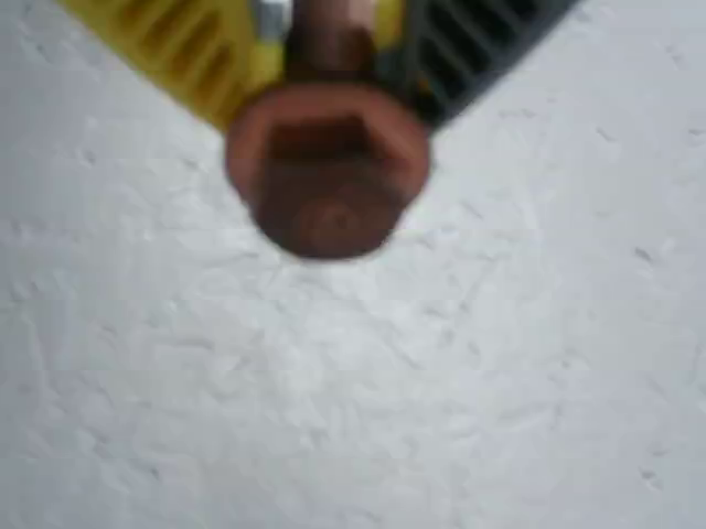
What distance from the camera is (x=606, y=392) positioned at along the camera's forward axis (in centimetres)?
24.0

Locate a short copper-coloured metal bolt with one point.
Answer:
(328, 177)
